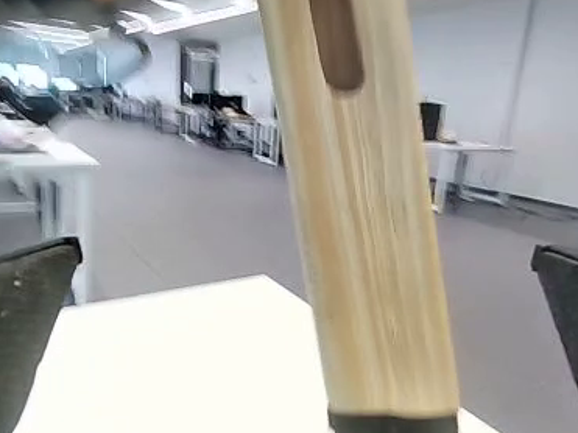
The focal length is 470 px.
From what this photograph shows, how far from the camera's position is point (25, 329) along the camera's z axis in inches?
3.21

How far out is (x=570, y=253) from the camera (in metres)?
0.08

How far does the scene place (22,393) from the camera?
81 millimetres

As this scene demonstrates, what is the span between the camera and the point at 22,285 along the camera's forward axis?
8.1cm

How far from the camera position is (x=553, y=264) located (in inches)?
3.46

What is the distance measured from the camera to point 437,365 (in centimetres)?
9.5
